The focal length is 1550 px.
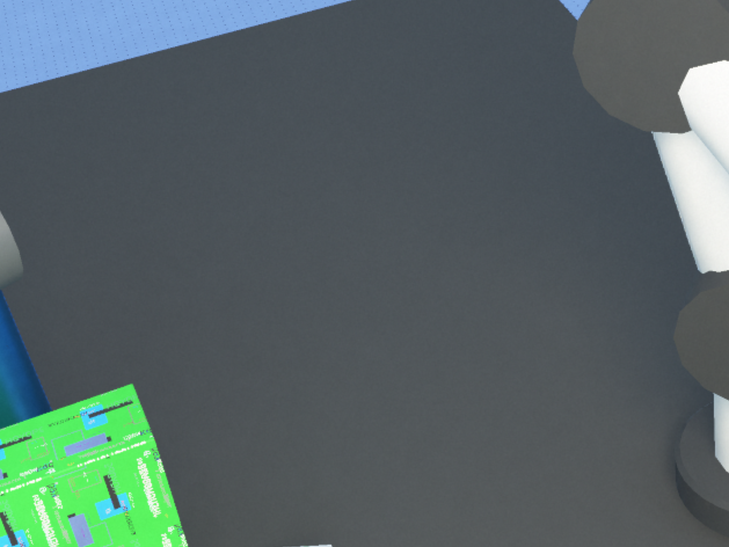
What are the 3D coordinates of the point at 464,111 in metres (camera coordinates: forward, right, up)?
(1.676, 0.107, 0.174)

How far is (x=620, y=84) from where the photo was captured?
3.096ft

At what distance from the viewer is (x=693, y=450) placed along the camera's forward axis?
3.792 feet

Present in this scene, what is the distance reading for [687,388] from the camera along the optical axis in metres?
1.26

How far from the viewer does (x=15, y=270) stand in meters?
1.03

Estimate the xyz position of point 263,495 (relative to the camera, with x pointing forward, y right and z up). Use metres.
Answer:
(1.237, -0.081, -0.178)

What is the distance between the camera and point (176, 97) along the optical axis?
5.915 feet

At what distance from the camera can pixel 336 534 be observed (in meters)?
1.19

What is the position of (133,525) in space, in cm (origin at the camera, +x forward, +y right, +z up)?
(88.6, -13.3, -14.5)

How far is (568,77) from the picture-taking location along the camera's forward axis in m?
1.70

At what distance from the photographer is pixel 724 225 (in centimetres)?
99.6

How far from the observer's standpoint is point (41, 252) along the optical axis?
157.9 cm
